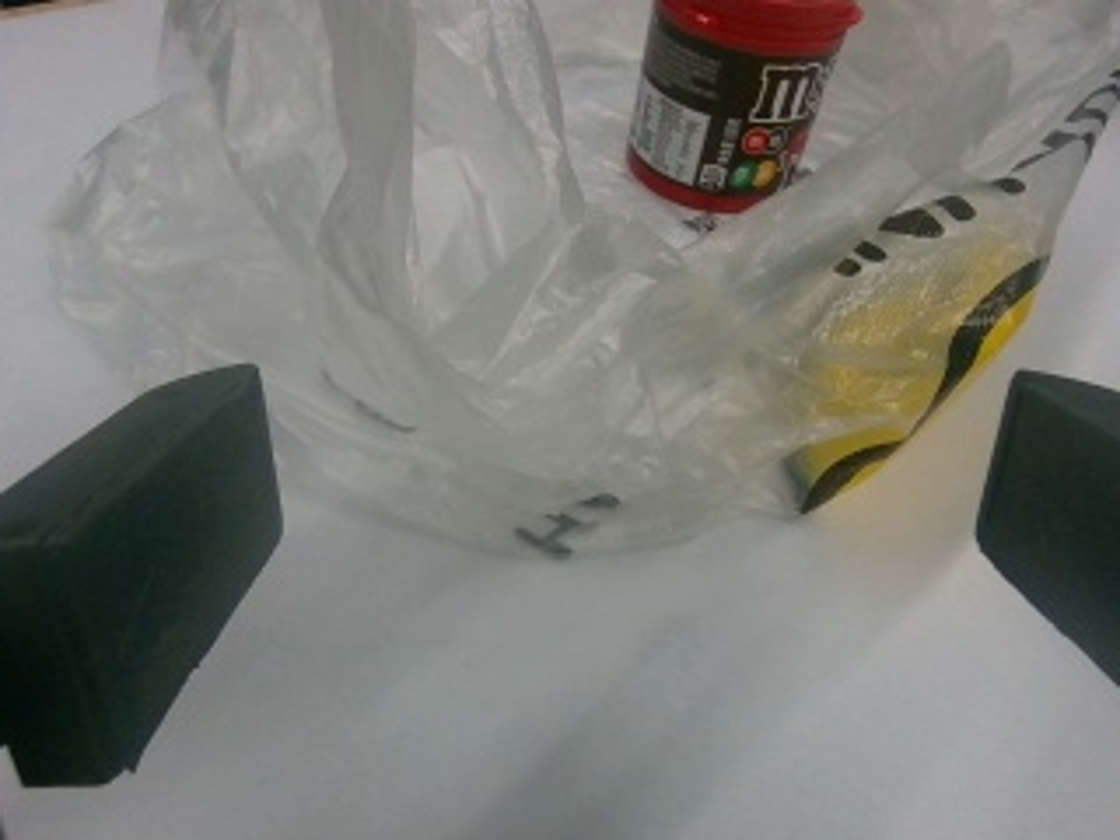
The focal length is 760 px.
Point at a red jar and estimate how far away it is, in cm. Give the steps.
Position in the image: (736, 96)
Endpoints: (638, 80), (817, 113)
Size in the image = √((817 - 638)² + (113 - 80)²) = 182 px
Real size ≈ 6.2 cm
Depth = focal length · real size / size in the image = 760 · 6.2 / 182 = 25.9 cm
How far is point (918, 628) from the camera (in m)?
0.174
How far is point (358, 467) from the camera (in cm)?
18.6
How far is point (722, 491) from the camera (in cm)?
17.9
